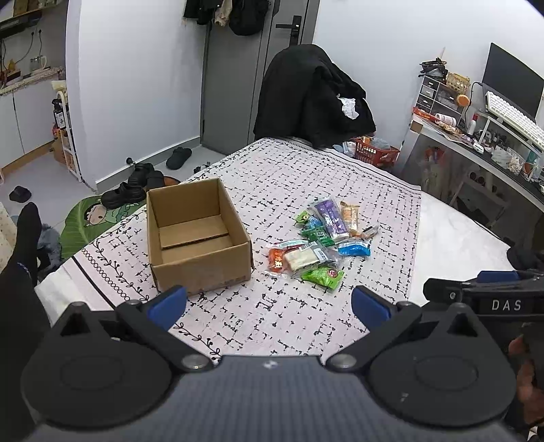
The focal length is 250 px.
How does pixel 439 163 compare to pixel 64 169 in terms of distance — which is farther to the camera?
pixel 64 169

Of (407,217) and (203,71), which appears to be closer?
(407,217)

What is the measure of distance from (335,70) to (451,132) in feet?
1.701

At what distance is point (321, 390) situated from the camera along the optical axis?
0.158ft

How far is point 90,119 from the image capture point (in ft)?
3.311

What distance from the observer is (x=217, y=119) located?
1.668 m

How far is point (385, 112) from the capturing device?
3.501ft

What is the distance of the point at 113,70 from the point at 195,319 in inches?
53.21

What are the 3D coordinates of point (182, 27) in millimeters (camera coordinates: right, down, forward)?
(-539, -1239, 1143)

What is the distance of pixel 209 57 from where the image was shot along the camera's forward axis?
1.430 m

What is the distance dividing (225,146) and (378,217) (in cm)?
140.6

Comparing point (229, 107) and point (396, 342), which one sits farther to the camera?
point (229, 107)

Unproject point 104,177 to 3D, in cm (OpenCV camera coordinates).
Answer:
(-97.8, -29.1, 125.7)

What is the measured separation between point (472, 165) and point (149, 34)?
1796mm

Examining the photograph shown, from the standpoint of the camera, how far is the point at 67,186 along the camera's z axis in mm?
1262

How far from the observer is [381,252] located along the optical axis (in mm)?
505

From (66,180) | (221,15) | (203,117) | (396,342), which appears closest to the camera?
(396,342)

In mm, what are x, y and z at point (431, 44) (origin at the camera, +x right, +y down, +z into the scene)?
(739, -831, 738)

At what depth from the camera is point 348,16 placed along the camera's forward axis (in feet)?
2.906

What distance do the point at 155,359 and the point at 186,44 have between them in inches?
69.74

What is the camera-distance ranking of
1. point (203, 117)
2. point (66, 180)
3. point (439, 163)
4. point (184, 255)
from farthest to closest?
point (203, 117), point (66, 180), point (439, 163), point (184, 255)

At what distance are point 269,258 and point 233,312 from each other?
0.126 meters

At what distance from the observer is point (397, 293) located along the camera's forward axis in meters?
0.424
